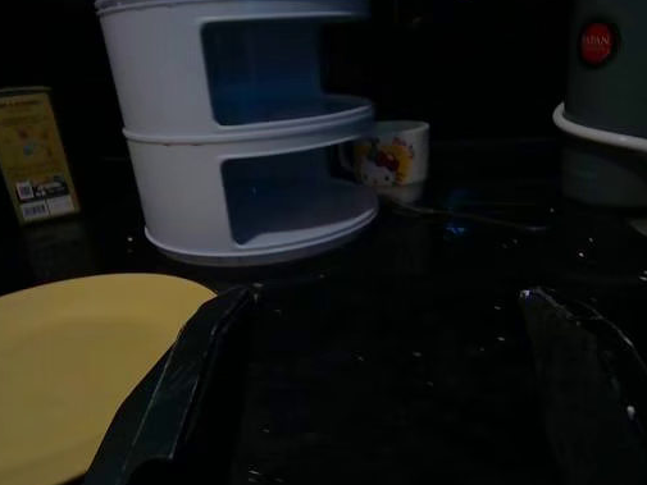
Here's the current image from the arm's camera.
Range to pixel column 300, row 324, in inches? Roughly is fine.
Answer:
14 inches.
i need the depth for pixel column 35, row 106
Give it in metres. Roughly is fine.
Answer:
0.57 metres.
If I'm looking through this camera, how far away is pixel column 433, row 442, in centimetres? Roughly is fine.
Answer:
24 centimetres.
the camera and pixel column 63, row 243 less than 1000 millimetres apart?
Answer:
Yes.
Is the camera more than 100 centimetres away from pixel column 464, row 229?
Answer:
No.
